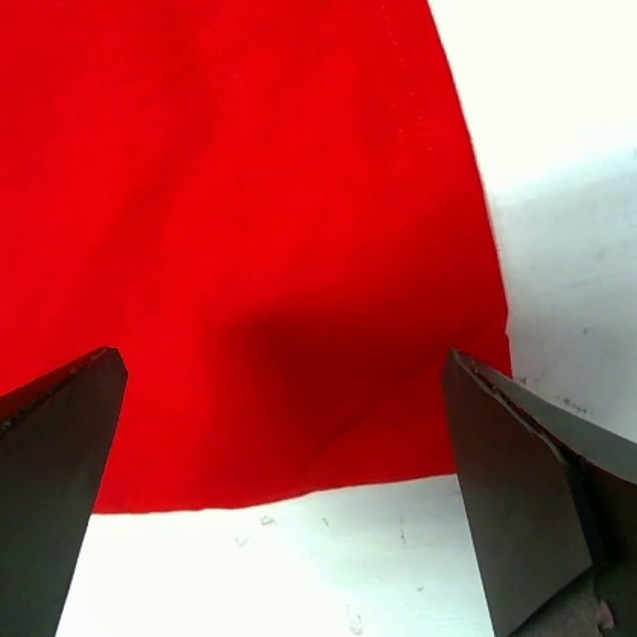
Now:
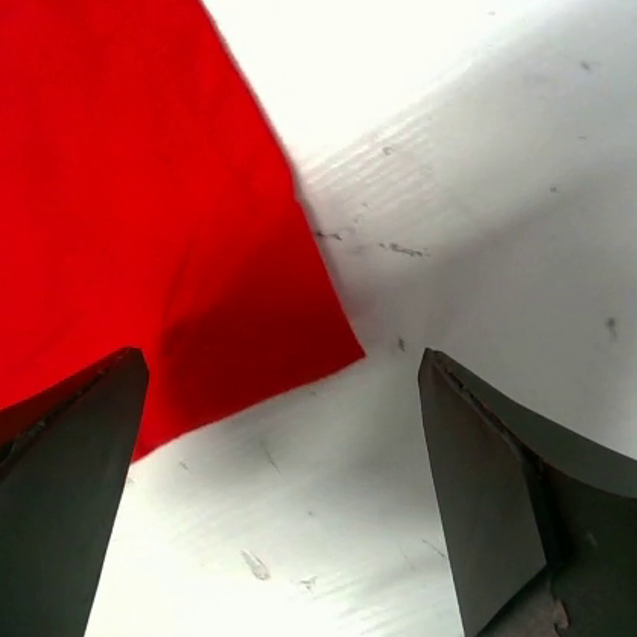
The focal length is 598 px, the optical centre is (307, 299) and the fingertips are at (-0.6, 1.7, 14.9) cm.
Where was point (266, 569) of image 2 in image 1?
[362, 626]
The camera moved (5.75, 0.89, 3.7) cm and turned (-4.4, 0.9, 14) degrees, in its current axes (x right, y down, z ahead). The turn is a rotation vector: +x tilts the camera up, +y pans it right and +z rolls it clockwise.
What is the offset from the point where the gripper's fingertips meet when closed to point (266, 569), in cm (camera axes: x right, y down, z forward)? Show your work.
Same point in image 1: (362, 626)
Lens distortion: small
Without the rotation = (362, 626) rotated by (4.4, -0.9, -14) degrees = (420, 548)
Parallax in x = 420 − 266 = 154 px
Pixels from centre = 420 − 307 = 113 px
Depth = (focal length × move right − pixels from centre × move ahead) / parallax = (598 × 5.75 − 113 × 3.7) / 154 = (3438.5 − 418.1) / 154 = 3020.4 / 154 = 19.6 cm
Right of the camera = (x − centre x) × depth / focal length = (266 − 307) × 19.6 / 598 = -1.3 cm
Down from the camera = (y − centre y) × depth / focal length = (569 − 299) × 19.6 / 598 = 8.8 cm
From the fingertips = (right, down, depth) − fingertips = (-1.3, 8.8, 19.6) − (-0.6, 1.7, 14.9) = (-0.7, 7.1, 4.7) cm
Between the fingers? no
